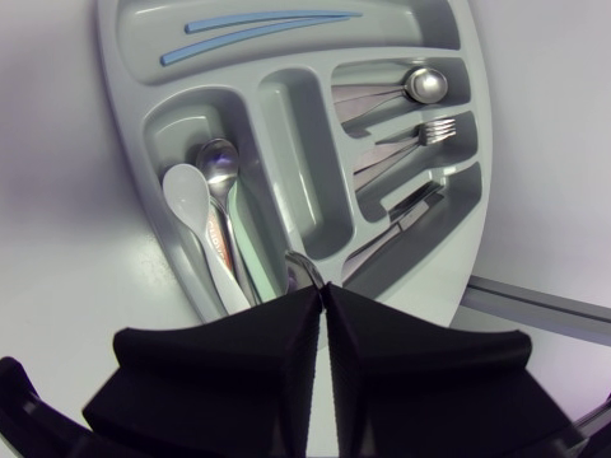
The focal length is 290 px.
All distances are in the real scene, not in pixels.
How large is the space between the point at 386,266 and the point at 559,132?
1.679ft

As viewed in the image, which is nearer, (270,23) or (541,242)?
(270,23)

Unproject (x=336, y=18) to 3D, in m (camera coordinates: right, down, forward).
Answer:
(0.025, -0.190, 0.210)

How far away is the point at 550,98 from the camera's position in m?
0.378

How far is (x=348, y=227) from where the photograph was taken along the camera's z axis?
20.4cm

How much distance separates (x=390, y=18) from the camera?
251 millimetres

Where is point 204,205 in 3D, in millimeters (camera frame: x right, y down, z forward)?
(-62, -14, 170)

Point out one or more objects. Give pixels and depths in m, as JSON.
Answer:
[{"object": "smooth moulded organizer", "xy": [124, 89], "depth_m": 0.110}]

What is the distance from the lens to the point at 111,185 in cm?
14.2

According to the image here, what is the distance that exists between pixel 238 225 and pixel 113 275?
0.091 meters

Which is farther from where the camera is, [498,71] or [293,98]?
[498,71]

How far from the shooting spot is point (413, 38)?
28.0 cm

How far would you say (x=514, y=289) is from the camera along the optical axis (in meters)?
0.450

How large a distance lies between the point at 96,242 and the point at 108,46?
110mm

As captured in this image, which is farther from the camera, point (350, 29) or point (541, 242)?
point (541, 242)

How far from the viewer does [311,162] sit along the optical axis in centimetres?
19.7

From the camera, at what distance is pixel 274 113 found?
0.600 feet

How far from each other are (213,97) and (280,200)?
71 mm
